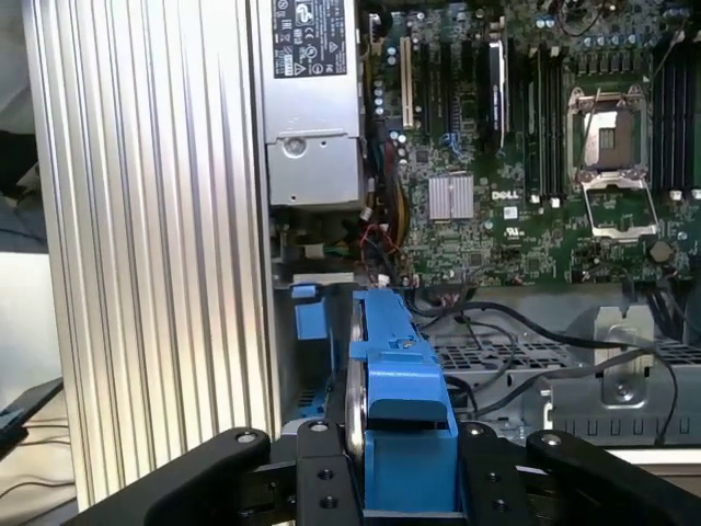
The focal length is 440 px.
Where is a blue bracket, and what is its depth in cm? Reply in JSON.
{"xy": [412, 426], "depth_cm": 10.6}
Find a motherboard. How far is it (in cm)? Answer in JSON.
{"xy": [539, 121], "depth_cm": 42.7}
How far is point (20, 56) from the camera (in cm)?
64.0
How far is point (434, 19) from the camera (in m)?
0.431
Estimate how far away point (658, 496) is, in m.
0.085
